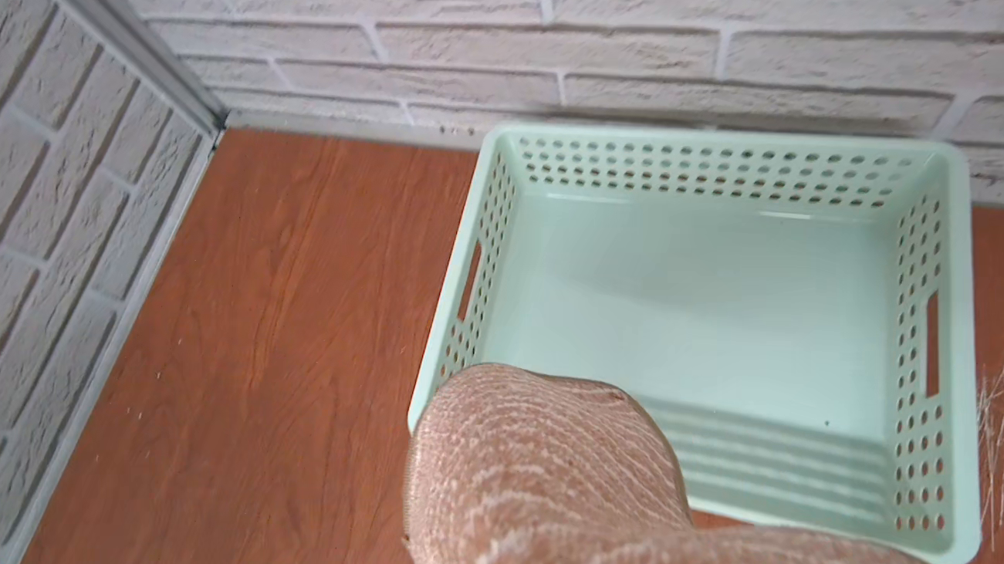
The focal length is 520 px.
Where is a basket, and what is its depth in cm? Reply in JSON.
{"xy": [742, 275], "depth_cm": 43.6}
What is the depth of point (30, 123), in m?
0.511
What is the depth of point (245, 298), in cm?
56.2
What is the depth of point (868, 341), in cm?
39.5
